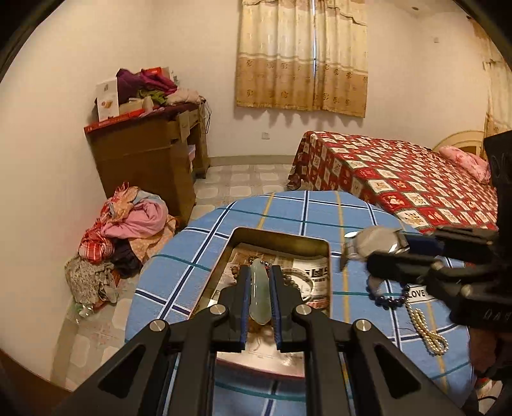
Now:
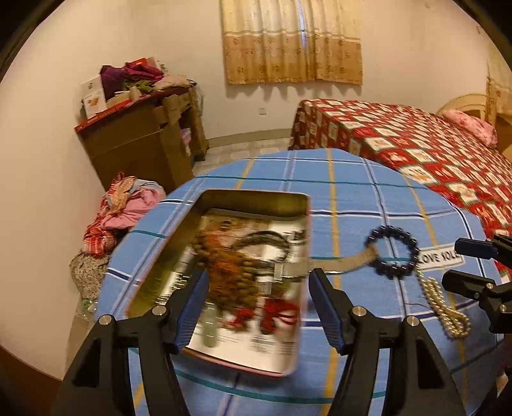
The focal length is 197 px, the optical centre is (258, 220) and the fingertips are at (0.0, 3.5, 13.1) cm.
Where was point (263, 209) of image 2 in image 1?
[287, 248]
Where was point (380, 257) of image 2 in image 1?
[379, 292]
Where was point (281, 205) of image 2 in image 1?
[302, 246]
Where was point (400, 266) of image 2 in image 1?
[394, 299]
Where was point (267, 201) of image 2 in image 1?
[291, 242]
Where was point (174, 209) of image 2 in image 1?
[204, 239]
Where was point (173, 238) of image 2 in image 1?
[215, 271]
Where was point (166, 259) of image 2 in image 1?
[207, 288]
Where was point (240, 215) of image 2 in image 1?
[266, 251]
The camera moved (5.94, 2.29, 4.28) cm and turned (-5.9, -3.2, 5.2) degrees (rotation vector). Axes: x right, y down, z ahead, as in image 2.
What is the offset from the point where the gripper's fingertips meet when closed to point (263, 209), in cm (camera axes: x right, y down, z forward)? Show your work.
In image 1: (287, 248)
Lens distortion: small
Corrected for the turn = (287, 248) rotated by (5.9, 3.2, -5.2) degrees = (300, 224)
Parallax in x = 300 - 263 = 37 px
Pixels from centre = 300 - 258 = 42 px
Depth = (focal length * move right - pixels from centre * move ahead) / parallax = (197 * 5.94 - 42 * 4.28) / 37 = (1170.18 - 179.76) / 37 = 990.42 / 37 = 26.8 cm
Right of the camera = (x - centre x) * depth / focal length = (263 - 258) * 26.8 / 197 = 0.7 cm
Down from the camera = (y - centre y) * depth / focal length = (209 - 220) * 26.8 / 197 = -1.5 cm
From the fingertips = (right, down, depth) - fingertips = (0.7, -1.5, 26.8) - (0.0, 3.5, 13.1) = (0.7, -5.0, 13.7) cm
Between the fingers? no
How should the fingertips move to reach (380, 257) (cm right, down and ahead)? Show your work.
In image 1: (379, 292)
Lens distortion: too large to triangulate
Depth: about 20.3 cm
Right of the camera: about 14.8 cm
Down from the camera: about 4.5 cm
From the fingertips = (right, down, depth) - fingertips = (14.8, 4.5, 20.3) - (0.0, 3.5, 13.1) = (14.8, 1.0, 7.2) cm
Between the fingers? no
